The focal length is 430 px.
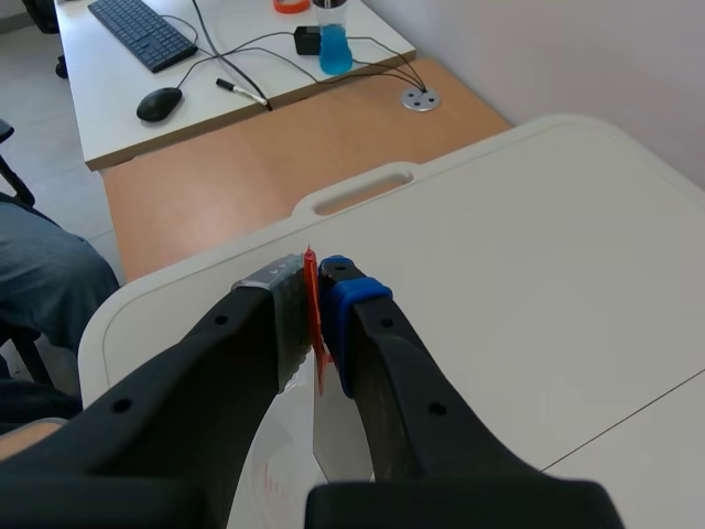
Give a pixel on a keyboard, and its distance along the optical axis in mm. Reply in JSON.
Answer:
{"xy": [144, 33], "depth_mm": 981}

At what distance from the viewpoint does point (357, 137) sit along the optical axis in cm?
77.7

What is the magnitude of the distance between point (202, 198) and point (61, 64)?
203.1cm

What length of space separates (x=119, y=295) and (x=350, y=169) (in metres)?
0.46

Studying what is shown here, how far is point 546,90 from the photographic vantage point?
2.219 feet

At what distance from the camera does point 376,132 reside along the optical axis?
2.568 feet

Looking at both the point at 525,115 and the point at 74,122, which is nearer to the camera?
the point at 525,115

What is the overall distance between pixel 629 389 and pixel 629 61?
1.456 feet

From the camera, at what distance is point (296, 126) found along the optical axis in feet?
2.64

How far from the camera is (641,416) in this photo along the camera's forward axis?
289 millimetres

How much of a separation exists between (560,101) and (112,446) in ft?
2.46

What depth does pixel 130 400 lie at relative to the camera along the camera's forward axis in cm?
6.5

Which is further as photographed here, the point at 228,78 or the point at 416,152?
the point at 228,78

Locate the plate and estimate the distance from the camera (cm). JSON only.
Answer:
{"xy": [278, 467], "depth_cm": 28.1}

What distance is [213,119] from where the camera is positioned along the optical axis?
81.7 cm

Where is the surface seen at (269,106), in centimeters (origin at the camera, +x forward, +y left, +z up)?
(84.4, 17.6, 30.6)

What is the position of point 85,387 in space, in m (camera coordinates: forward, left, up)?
(0.316, 0.203, -0.093)

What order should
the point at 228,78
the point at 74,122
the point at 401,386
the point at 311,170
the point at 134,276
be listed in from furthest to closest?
the point at 74,122 → the point at 228,78 → the point at 311,170 → the point at 134,276 → the point at 401,386

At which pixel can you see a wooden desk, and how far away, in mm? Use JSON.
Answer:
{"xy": [255, 144], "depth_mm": 781}

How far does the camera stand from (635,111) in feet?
1.83
